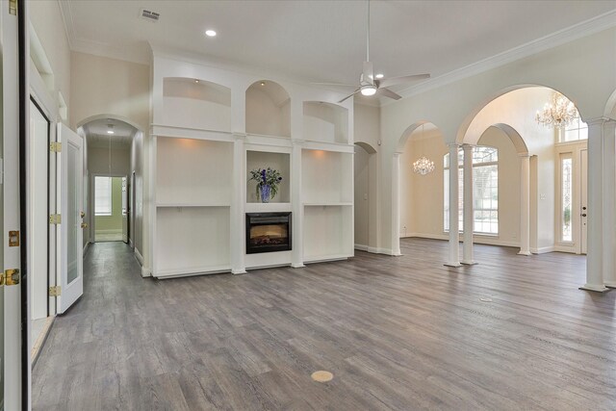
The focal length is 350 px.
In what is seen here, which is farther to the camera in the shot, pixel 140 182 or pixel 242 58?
pixel 140 182

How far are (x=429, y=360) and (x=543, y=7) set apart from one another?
4565 millimetres

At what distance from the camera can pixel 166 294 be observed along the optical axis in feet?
15.7

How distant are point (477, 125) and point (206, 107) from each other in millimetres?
5341

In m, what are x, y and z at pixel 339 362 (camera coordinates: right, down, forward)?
(0.24, 1.21, 2.72)

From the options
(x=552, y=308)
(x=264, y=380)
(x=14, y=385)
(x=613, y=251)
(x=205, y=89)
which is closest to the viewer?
(x=14, y=385)

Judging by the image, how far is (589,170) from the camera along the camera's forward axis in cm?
500

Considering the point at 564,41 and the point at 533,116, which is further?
the point at 533,116

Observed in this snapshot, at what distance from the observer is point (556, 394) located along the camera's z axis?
2.25 m

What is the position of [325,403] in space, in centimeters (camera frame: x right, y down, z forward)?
(11, 121, 216)

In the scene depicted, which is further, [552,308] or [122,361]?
[552,308]

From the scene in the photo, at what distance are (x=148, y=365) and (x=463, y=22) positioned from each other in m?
5.49

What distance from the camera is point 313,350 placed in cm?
294

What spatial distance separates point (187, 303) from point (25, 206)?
298 centimetres

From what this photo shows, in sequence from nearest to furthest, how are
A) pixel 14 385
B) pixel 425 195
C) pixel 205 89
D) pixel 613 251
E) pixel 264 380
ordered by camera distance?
1. pixel 14 385
2. pixel 264 380
3. pixel 613 251
4. pixel 205 89
5. pixel 425 195

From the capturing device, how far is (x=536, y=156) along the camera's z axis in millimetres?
8672

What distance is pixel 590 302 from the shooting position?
4328 mm

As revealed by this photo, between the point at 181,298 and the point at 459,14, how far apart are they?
520cm

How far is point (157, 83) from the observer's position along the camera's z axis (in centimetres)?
552

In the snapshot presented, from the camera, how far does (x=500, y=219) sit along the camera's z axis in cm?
1023

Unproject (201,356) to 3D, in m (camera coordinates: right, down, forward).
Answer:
(-0.85, 1.21, 2.83)

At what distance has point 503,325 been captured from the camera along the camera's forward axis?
352cm

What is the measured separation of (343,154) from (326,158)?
370 millimetres
